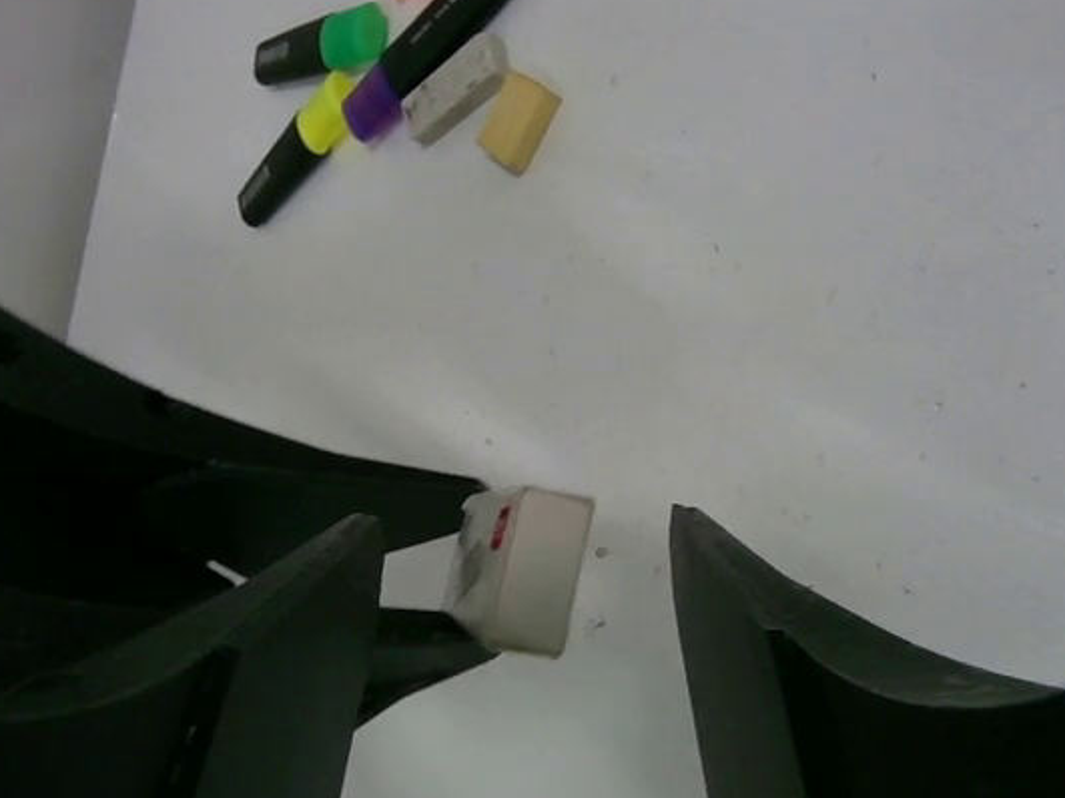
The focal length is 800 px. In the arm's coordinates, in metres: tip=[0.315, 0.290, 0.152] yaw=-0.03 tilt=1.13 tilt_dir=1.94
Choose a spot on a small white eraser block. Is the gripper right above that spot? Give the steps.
Small white eraser block: at (516, 570)
Going straight down, the gripper lands at: (525, 527)
Error right in the image ≈ -0.001 m
Error up in the image ≈ -0.008 m
Image right, in the arm's axes = (cos(yaw), sin(yaw)) = (cos(-0.03), sin(-0.03)) = (1.000, -0.030)
Image up, in the arm's axes = (-sin(yaw), cos(yaw)) = (0.030, 1.000)
Move = error right × image right + error up × image up = -0.001 × (1.000, -0.030) + (-0.008) × (0.030, 1.000) = (-0.001, -0.008) m
New position = tip + move = (0.315, 0.290) + (-0.001, -0.008) = (0.314, 0.282) m
Length of the move = √((-0.001)² + (-0.008)²) = 0.008 m
Lined up (within 0.02 m)? 0.008 < 0.02, so yes
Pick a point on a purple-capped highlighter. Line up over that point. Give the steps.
Purple-capped highlighter: at (462, 9)
Going straight down, the gripper lands at: (525, 527)
Error right in the image ≈ -0.122 m
Error up in the image ≈ 0.209 m
Image right, in the arm's axes = (cos(yaw), sin(yaw)) = (cos(-0.03), sin(-0.03)) = (1.000, -0.030)
Image up, in the arm's axes = (-sin(yaw), cos(yaw)) = (0.030, 1.000)
Move = error right × image right + error up × image up = -0.122 × (1.000, -0.030) + 0.209 × (0.030, 1.000) = (-0.116, 0.213) m
New position = tip + move = (0.315, 0.290) + (-0.116, 0.213) = (0.199, 0.503) m
Length of the move = √((-0.116)² + 0.213²) = 0.243 m
Lined up to begin with (within 0.02 m)? 0.243 ≥ 0.02, so no
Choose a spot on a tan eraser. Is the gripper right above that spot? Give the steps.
Tan eraser: at (524, 109)
Going straight down, the gripper lands at: (525, 527)
Error right in the image ≈ -0.093 m
Error up in the image ≈ 0.156 m
Image right, in the arm's axes = (cos(yaw), sin(yaw)) = (cos(-0.03), sin(-0.03)) = (1.000, -0.030)
Image up, in the arm's axes = (-sin(yaw), cos(yaw)) = (0.030, 1.000)
Move = error right × image right + error up × image up = -0.093 × (1.000, -0.030) + 0.156 × (0.030, 1.000) = (-0.088, 0.159) m
New position = tip + move = (0.315, 0.290) + (-0.088, 0.159) = (0.227, 0.449) m
Length of the move = √((-0.088)² + 0.159²) = 0.182 m
Lined up (within 0.02 m)? 0.182 ≥ 0.02, so no
